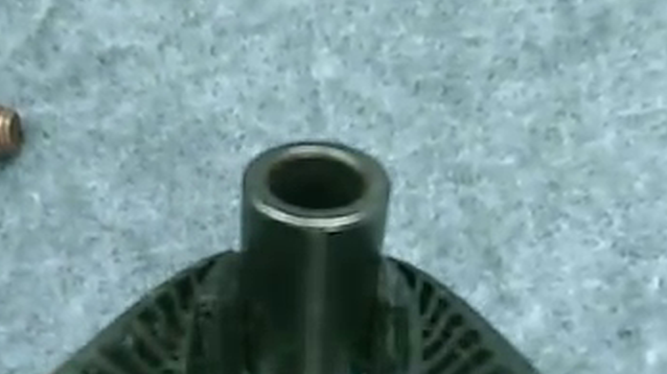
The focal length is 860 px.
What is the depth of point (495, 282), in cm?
16.0
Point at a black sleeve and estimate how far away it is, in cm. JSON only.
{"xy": [309, 273], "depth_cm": 10.1}
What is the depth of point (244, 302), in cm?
11.0
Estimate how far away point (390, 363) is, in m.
0.111
